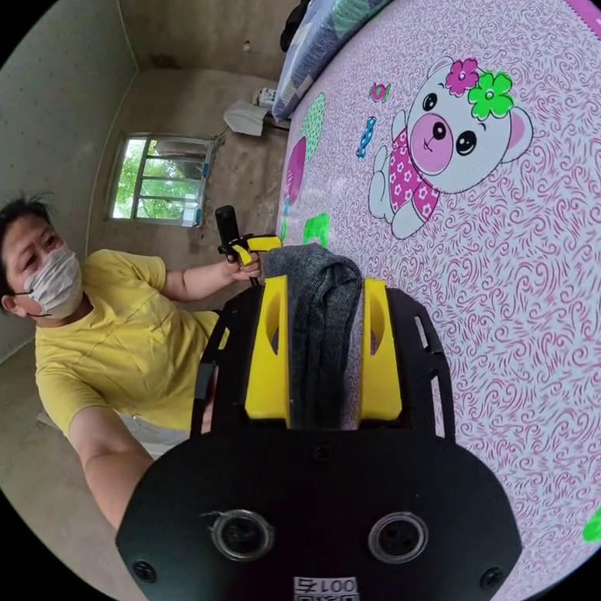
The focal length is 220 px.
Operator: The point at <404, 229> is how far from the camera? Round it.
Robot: 0.2 m
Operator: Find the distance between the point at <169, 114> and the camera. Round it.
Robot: 2.1 m
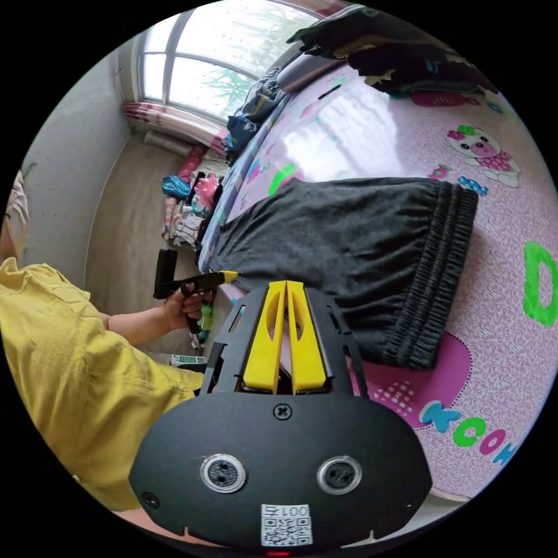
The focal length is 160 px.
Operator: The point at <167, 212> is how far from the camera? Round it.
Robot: 2.4 m
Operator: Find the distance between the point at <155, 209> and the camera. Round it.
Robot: 2.5 m
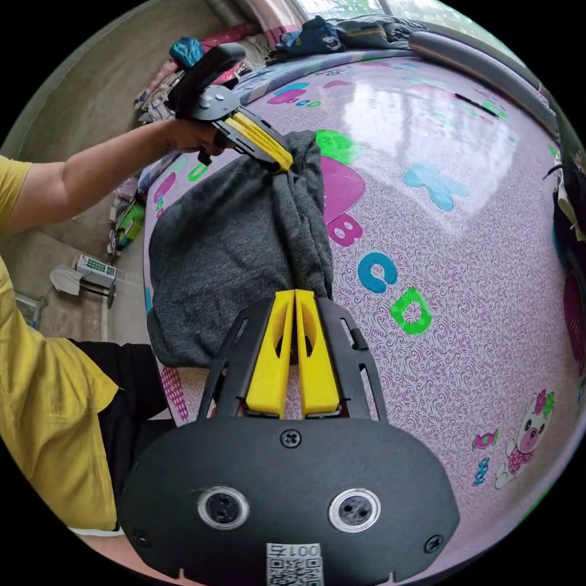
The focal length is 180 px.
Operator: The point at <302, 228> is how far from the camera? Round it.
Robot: 0.2 m
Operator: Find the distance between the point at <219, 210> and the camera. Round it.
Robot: 0.3 m
